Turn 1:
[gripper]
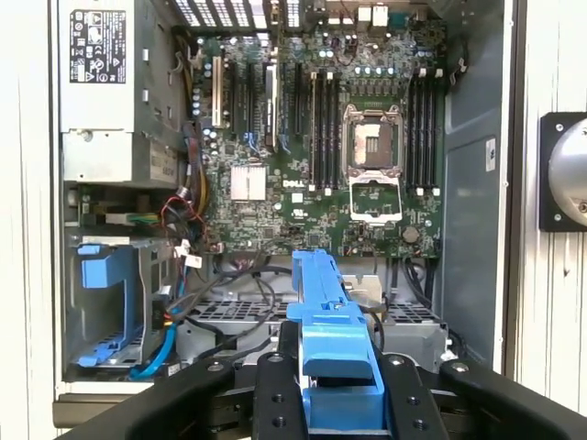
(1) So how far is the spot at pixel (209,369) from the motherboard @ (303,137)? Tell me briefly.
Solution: About 0.396 metres apart.
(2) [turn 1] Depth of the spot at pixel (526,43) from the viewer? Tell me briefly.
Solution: It's 0.320 metres away.
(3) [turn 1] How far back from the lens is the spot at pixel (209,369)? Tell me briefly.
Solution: Somewhere near 0.107 metres.
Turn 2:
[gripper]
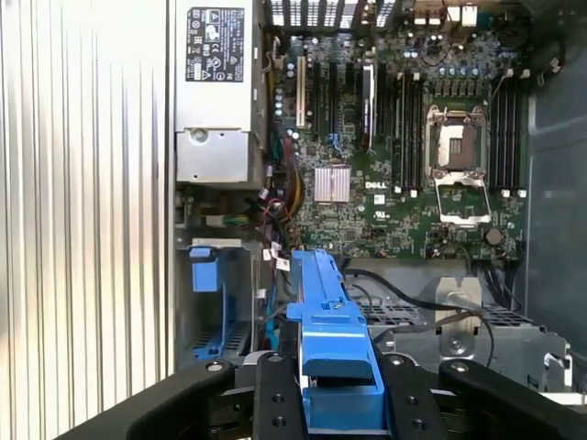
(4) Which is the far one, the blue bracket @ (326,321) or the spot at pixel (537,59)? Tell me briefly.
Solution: The spot at pixel (537,59) is farther.
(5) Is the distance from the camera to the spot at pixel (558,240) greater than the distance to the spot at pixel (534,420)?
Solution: Yep
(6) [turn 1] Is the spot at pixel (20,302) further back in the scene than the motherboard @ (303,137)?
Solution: Nope
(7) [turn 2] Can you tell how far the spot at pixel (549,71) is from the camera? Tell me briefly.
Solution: I'd estimate 0.425 metres.
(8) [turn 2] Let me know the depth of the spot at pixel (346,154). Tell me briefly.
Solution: Close to 0.467 metres.
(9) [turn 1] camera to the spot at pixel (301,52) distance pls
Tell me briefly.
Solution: The spot at pixel (301,52) sits about 0.467 metres away.
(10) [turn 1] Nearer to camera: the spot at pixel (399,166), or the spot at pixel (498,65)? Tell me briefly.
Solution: The spot at pixel (498,65) is closest.
